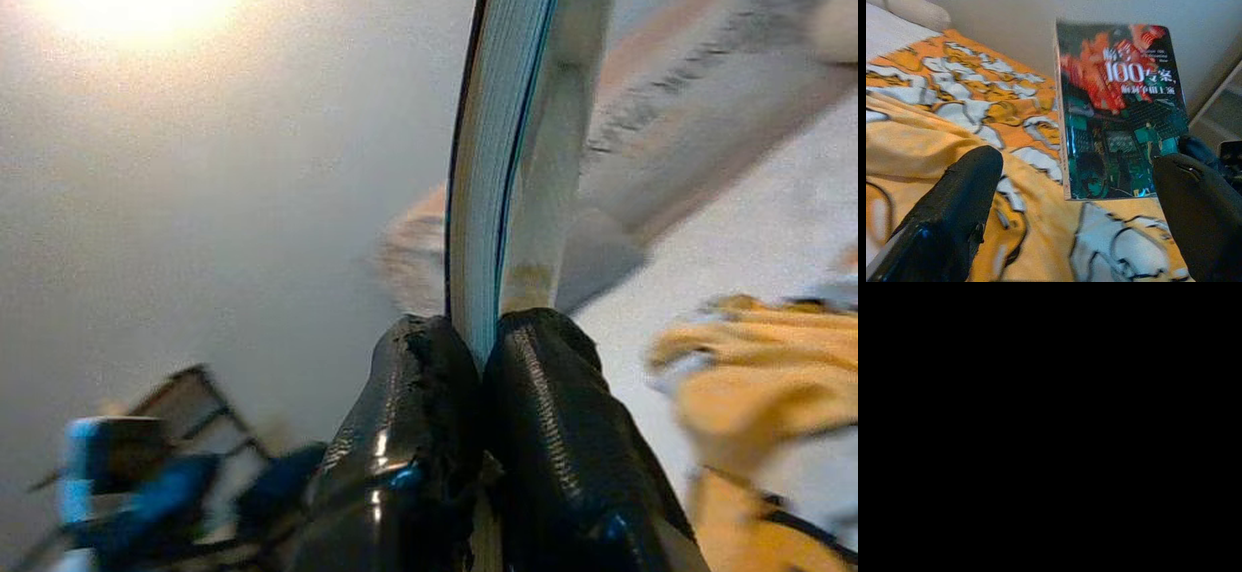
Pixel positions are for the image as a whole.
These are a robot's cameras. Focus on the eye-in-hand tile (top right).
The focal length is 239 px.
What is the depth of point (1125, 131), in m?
0.247
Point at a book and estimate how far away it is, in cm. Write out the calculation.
Location: (1119, 112)
Edges: (1059, 112), (1185, 104)
Size in the image = √((1185 - 1059)² + (112 - 104)²) = 126 px
Physical size ≈ 14.4 cm
Distance from the camera = focal length × physical size / size in the image = 239 × 14.4 / 126 = 27.3 cm
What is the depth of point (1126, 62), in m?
0.272
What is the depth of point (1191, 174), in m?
0.076
